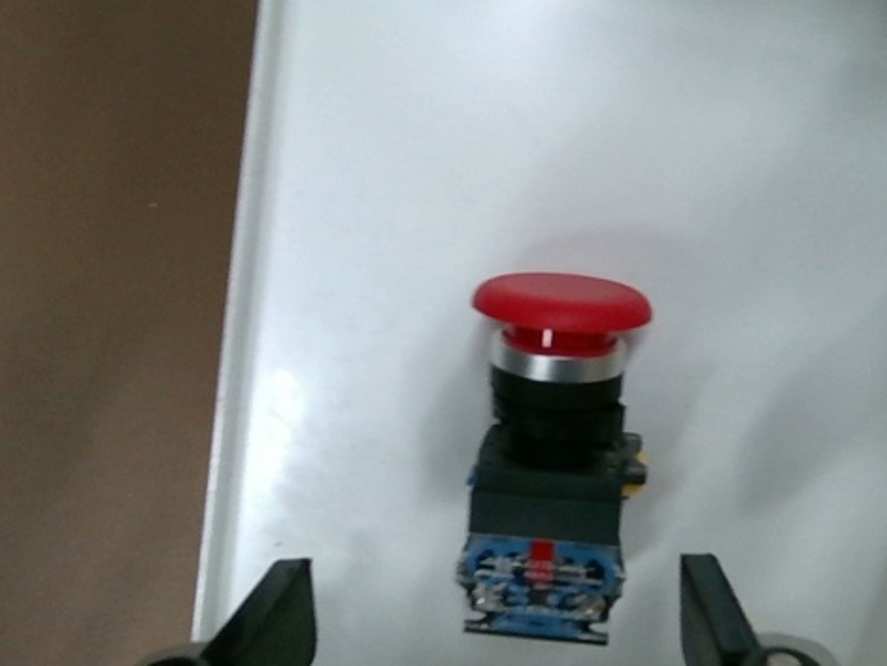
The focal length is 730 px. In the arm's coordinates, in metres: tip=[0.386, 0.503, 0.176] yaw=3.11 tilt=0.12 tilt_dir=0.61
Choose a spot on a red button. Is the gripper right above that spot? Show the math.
Red button: pixel (555, 461)
Going straight down, the gripper lands at: (503, 552)
Offset right in the picture ≈ 0.012 m
Offset up in the picture ≈ 0.022 m
Picture right, in the arm's axes = (cos(yaw), sin(yaw)) = (cos(3.11), sin(3.11)) = (-1.000, 0.032)
Picture up, in the arm's axes = (-sin(yaw), cos(yaw)) = (-0.032, -1.000)
Move = offset right × picture right + offset up × picture up = 0.012 × (-1.000, 0.032) + 0.022 × (-0.032, -1.000) = (-0.013, -0.022) m
Target = tip + move = (0.386, 0.503) + (-0.013, -0.022) = (0.373, 0.481) m
Length of the move = √((-0.013)² + (-0.022)²) = 0.026 m
Lined up (within 0.02 m)? 0.026 ≥ 0.02, so no
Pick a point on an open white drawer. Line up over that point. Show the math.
Open white drawer: pixel (823, 197)
Going straight down, the gripper lands at: (503, 552)
Offset right in the picture ≈ 0.082 m
Offset up in the picture ≈ 0.083 m
Picture right, in the arm's axes = (cos(yaw), sin(yaw)) = (cos(3.11), sin(3.11)) = (-1.000, 0.032)
Picture up, in the arm's axes = (-sin(yaw), cos(yaw)) = (-0.032, -1.000)
Move = offset right × picture right + offset up × picture up = 0.082 × (-1.000, 0.032) + 0.083 × (-0.032, -1.000) = (-0.085, -0.080) m
Target = tip + move = (0.386, 0.503) + (-0.085, -0.080) = (0.301, 0.423) m
Length of the move = √((-0.085)² + (-0.080)²) = 0.117 m
Already lined up (within 0.02 m)? 0.117 ≥ 0.02, so no
